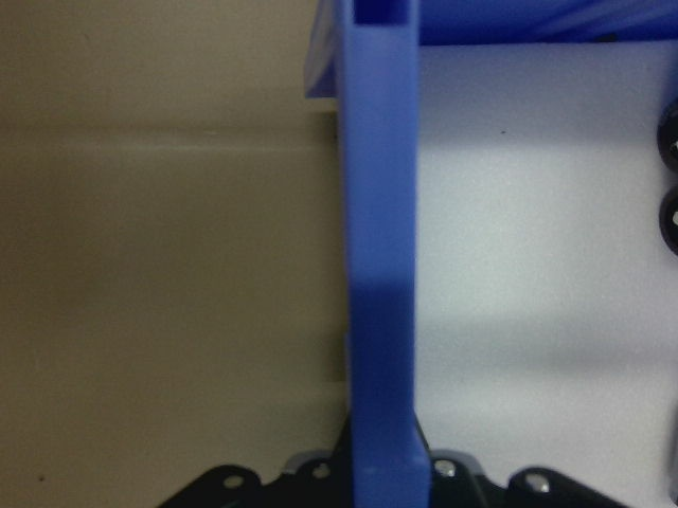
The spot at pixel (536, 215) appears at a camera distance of 26 cm.
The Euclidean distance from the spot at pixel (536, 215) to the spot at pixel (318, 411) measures 16 cm.
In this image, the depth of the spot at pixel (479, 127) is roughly 25 cm.
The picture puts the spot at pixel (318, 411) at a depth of 28 cm.
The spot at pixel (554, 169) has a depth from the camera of 26 cm.
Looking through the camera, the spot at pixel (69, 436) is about 27 cm away.
